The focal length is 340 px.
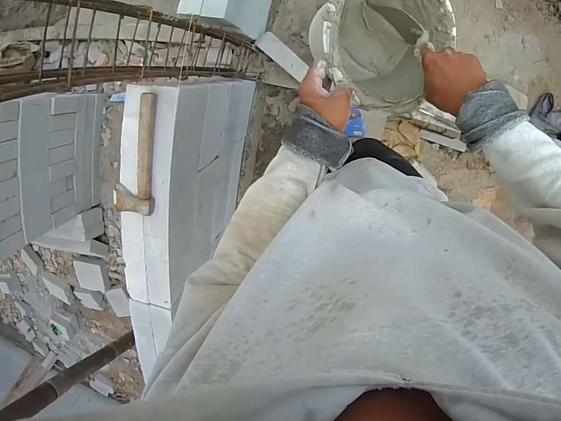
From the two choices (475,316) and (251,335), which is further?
(251,335)

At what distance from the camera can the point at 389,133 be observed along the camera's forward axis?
1.652 metres

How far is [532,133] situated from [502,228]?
120 mm

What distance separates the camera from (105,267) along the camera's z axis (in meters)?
1.957

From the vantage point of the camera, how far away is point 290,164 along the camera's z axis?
0.422 meters

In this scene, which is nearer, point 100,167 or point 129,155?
point 129,155

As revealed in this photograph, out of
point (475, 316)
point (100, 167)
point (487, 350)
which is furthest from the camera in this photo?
point (100, 167)

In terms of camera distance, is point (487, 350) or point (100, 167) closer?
point (487, 350)

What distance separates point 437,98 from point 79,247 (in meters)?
1.987

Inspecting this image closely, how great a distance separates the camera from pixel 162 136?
75.0cm

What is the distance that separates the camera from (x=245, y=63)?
1.414 m

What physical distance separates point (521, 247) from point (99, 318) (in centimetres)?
281.9

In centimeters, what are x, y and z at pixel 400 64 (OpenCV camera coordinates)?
(21.4, -27.3, 56.1)

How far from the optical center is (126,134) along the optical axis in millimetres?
762

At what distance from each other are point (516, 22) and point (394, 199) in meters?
1.765

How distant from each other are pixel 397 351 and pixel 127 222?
0.816 m

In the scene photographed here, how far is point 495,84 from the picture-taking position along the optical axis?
325 mm

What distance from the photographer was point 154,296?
923mm

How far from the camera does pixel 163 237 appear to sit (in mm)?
849

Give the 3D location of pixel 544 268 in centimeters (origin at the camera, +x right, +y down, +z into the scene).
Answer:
(22.6, 5.2, 22.7)

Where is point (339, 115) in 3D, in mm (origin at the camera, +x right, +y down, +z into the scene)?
(72, -120, 413)

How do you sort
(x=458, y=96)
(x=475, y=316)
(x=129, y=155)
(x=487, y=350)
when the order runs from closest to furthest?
(x=487, y=350) → (x=475, y=316) → (x=458, y=96) → (x=129, y=155)

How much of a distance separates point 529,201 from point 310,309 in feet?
0.953
